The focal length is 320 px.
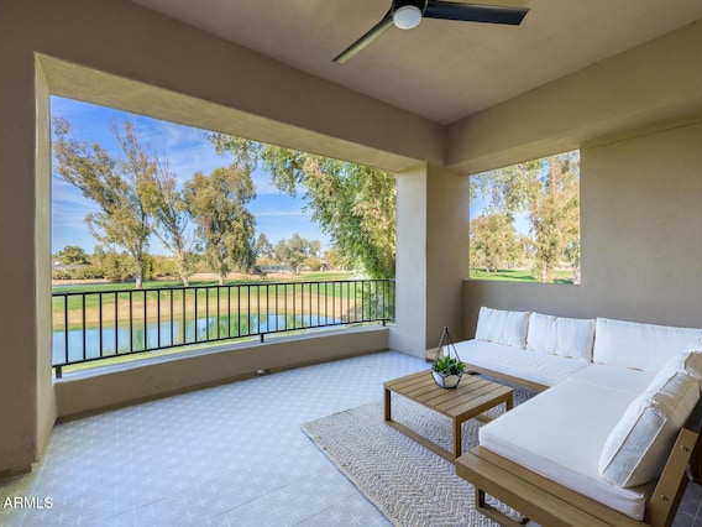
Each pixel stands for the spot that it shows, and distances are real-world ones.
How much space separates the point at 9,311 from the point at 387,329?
3.96 meters

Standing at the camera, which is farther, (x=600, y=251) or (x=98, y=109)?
(x=98, y=109)

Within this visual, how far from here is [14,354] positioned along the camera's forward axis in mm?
2081

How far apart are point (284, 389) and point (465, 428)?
5.98ft

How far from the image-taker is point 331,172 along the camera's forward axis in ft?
21.3

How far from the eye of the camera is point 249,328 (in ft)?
13.3

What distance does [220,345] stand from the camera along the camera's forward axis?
3.74 meters

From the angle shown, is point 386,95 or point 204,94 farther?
point 386,95

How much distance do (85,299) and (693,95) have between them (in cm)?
573

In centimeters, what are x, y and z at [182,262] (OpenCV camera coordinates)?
(-295, -1, 566)

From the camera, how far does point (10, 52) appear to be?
2.10 meters

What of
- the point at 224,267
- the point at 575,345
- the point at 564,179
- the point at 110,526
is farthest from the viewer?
the point at 224,267

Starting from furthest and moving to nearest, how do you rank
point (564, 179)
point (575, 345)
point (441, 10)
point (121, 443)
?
point (564, 179)
point (575, 345)
point (121, 443)
point (441, 10)

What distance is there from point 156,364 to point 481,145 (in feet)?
14.7

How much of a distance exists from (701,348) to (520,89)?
9.80 feet

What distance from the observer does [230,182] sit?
20.6 feet

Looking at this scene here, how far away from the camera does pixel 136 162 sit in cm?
535

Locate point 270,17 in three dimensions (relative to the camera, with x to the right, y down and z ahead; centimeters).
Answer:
(-65, -197, 258)

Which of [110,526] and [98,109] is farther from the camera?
[98,109]

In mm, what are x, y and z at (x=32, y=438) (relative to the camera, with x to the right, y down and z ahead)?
(-2036, 1121, 2095)

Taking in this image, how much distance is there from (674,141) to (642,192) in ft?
1.64

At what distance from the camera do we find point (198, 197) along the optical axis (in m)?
5.91

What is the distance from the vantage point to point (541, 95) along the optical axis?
3.47m
